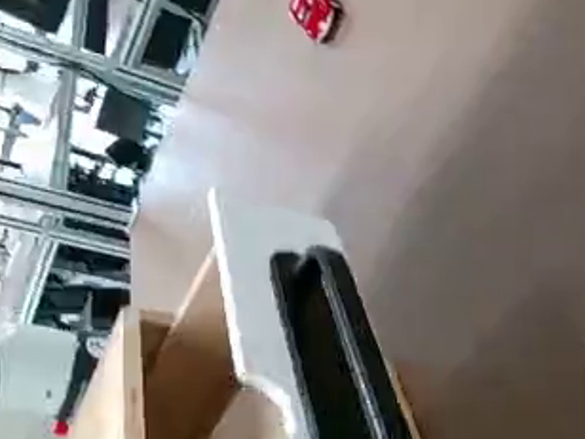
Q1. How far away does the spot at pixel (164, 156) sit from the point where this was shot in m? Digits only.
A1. 1.498

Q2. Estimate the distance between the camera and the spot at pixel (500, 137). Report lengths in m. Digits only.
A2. 0.511

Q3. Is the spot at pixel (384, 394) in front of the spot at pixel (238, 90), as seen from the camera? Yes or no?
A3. Yes.

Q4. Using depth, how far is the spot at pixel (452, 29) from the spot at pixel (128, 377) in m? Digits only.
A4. 0.378

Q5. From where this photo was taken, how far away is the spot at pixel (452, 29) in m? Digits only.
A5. 0.606

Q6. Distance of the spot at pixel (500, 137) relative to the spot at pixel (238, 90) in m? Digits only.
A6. 0.679

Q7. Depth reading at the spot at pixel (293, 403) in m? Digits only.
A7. 0.310

